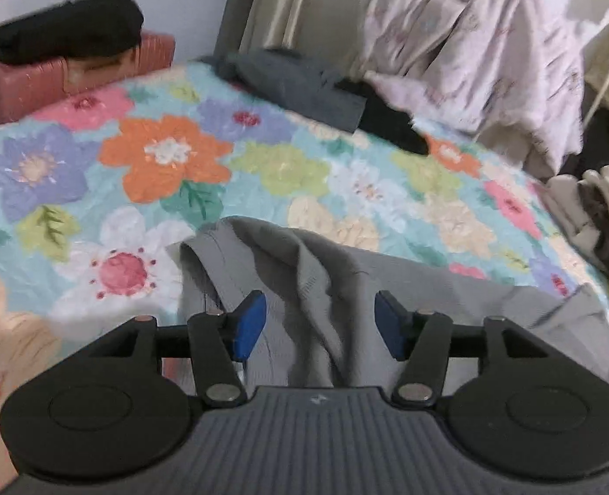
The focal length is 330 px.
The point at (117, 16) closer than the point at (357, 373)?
No
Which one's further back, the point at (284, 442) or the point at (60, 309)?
The point at (60, 309)
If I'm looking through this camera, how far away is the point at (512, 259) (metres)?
0.419 m
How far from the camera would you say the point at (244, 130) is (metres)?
0.436 m
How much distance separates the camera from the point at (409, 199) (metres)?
0.446 m
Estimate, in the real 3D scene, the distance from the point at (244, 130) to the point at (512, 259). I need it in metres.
0.436 m
